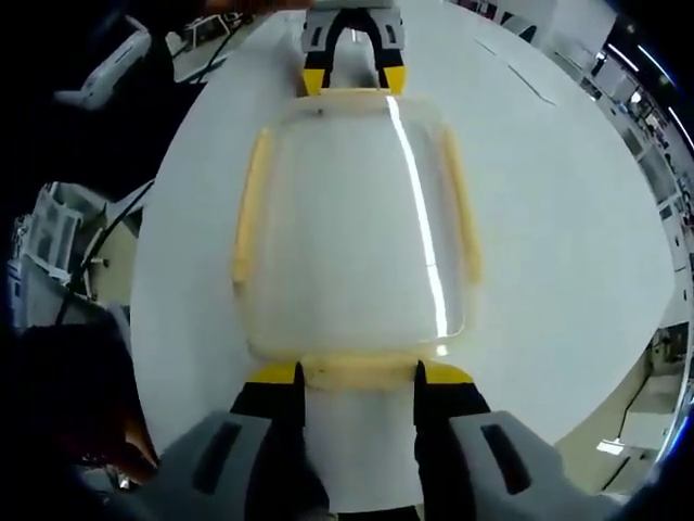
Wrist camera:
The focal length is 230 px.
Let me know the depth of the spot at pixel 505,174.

About 0.165 metres

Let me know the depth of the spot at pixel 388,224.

About 0.146 metres

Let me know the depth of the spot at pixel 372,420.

About 0.114 metres

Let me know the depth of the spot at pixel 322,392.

About 0.119 metres

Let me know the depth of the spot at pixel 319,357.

About 0.122 metres

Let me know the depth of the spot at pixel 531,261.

About 0.142 metres

